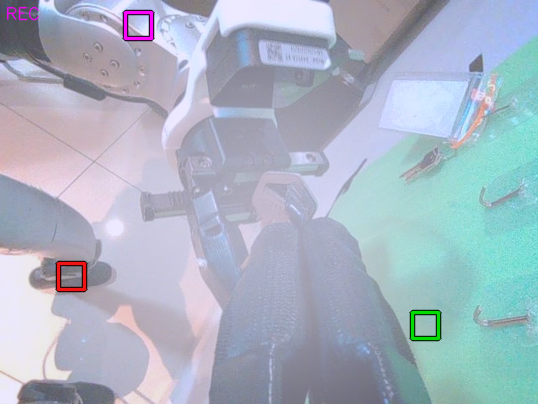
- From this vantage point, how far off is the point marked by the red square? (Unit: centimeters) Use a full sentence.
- The camera sees the point marked by the red square at a depth of 59.7 cm.
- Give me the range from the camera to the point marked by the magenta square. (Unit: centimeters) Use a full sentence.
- The z-distance from the camera to the point marked by the magenta square is 19.1 cm.
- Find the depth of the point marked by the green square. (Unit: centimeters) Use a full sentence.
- The distance from the camera to the point marked by the green square is 23.1 cm.
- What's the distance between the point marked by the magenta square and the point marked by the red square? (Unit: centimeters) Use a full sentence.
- Measured in 3D, the distance from the point marked by the magenta square to the point marked by the red square is 54.1 cm.
